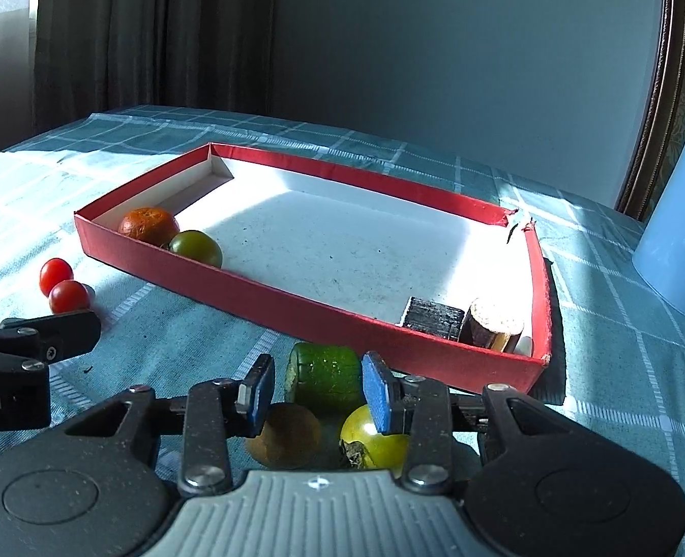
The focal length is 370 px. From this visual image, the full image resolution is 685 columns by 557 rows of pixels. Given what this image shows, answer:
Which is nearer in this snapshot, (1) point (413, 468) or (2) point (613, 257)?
(1) point (413, 468)

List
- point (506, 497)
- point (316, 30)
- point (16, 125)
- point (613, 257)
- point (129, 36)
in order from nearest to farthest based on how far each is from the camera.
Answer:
point (506, 497) < point (613, 257) < point (16, 125) < point (129, 36) < point (316, 30)

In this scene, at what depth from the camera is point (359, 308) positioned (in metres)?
0.24

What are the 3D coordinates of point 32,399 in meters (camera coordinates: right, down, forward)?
(-0.087, 0.035, 0.078)

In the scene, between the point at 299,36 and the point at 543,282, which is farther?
the point at 299,36

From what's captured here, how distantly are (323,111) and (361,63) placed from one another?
22.4 cm

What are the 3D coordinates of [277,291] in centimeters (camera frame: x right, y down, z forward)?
(-3.2, 0.7, 19.0)

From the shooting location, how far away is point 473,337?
7.56 inches

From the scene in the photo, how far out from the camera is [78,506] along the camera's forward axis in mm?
40

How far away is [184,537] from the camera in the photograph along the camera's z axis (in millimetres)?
40

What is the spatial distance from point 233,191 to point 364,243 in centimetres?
14.3

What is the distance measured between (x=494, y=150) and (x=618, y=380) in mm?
949

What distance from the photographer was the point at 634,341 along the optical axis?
0.24 meters

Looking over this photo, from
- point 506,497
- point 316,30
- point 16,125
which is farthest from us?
point 316,30

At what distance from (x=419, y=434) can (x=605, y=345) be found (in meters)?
0.25

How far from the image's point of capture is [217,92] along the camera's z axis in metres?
1.14

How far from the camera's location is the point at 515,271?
289 millimetres

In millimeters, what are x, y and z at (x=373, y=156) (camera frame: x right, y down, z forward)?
(44, -169, 511)

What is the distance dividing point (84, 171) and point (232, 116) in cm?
33.7

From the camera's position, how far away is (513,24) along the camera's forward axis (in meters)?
0.80

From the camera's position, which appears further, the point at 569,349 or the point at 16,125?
the point at 16,125

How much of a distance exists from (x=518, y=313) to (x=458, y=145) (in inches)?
39.00

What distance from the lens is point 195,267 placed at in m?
0.20
